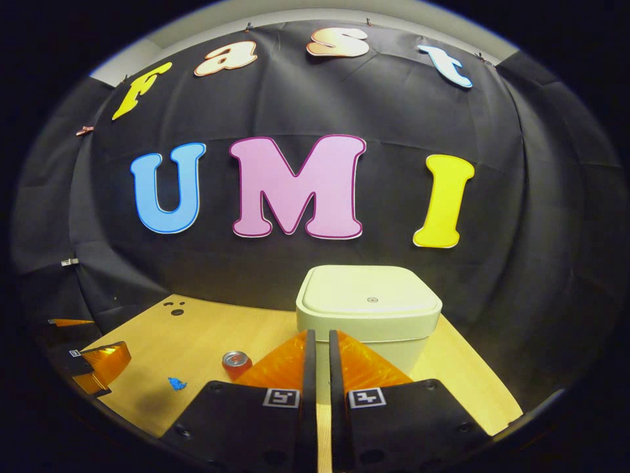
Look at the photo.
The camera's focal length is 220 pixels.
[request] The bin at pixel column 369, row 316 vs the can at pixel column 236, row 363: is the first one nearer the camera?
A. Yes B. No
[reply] A
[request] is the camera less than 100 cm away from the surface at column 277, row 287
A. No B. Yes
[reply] B
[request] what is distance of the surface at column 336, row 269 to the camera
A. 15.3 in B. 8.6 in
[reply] A
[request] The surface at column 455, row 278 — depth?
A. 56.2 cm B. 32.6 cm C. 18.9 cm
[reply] A
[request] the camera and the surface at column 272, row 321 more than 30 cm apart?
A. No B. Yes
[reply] B
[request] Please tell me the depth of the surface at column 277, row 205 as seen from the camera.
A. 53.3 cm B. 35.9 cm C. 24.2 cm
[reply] A
